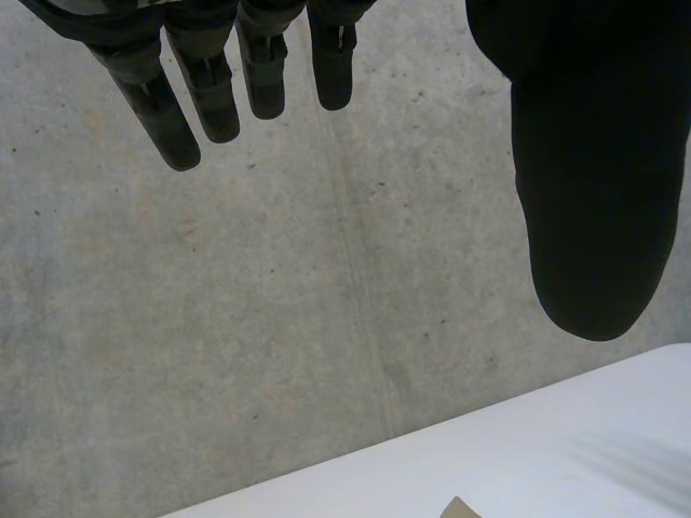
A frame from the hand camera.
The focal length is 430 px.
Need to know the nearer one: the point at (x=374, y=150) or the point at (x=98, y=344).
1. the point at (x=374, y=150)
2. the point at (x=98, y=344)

2

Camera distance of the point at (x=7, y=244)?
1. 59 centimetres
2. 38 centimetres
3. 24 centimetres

1

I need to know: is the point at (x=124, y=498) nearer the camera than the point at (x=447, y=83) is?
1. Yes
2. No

1

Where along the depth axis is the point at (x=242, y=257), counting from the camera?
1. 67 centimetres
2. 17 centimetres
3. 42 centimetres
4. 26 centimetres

1

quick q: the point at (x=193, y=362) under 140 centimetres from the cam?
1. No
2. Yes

2

